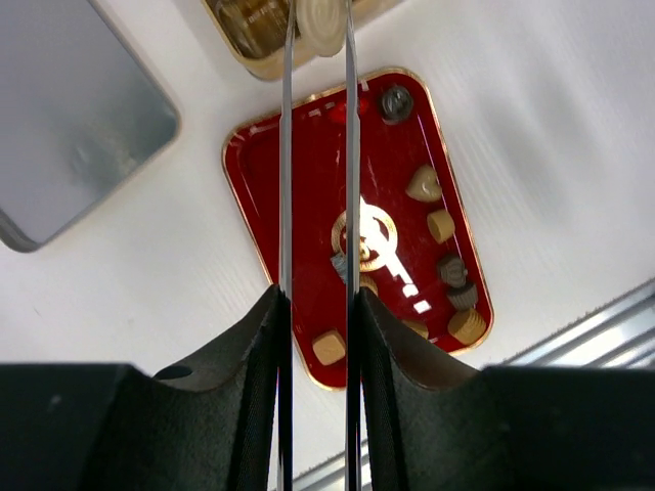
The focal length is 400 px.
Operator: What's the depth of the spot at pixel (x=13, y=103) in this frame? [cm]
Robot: 32.0 centimetres
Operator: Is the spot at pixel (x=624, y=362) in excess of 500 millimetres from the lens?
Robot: no
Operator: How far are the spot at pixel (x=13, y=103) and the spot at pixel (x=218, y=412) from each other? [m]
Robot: 0.387 metres
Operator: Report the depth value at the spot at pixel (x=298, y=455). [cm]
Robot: 39.1 centimetres
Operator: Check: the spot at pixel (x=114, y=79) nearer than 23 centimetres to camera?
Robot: no
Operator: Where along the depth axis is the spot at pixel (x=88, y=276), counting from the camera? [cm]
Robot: 35.4 centimetres
